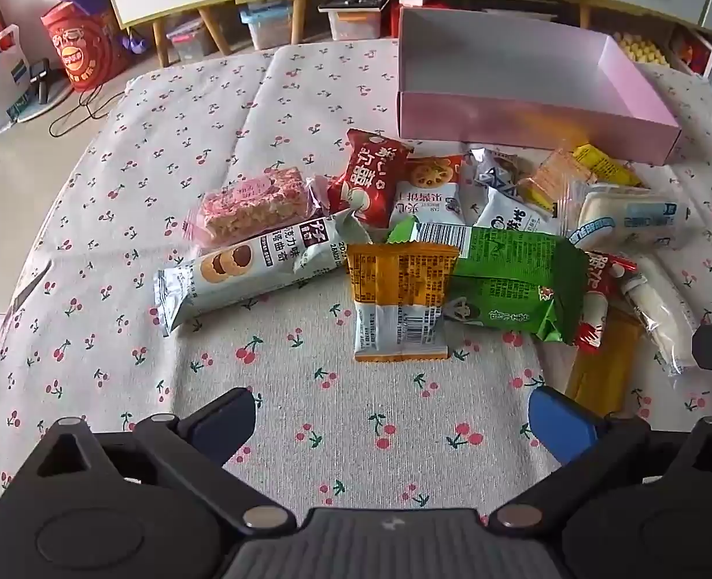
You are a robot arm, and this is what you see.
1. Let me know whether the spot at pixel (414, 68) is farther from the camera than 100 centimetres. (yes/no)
No.
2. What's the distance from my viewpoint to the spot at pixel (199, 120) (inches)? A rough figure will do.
Around 15 inches.
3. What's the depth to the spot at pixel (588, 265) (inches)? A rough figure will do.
Around 9 inches.
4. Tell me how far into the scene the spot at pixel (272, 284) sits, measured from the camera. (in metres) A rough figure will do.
Around 0.25 metres.
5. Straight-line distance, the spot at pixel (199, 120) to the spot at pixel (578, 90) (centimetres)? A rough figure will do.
Around 39 centimetres.
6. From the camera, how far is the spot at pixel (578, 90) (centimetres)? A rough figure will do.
Around 37 centimetres.
